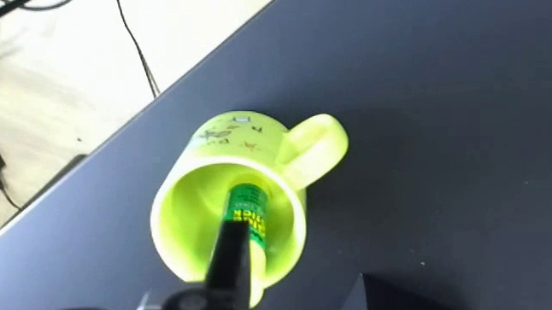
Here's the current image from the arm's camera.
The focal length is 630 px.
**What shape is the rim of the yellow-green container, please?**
Round

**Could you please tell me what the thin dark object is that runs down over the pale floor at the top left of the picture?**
A cable

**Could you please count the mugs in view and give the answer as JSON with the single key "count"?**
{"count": 1}

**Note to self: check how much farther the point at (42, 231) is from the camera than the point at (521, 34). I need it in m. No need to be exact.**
0.07 m behind.

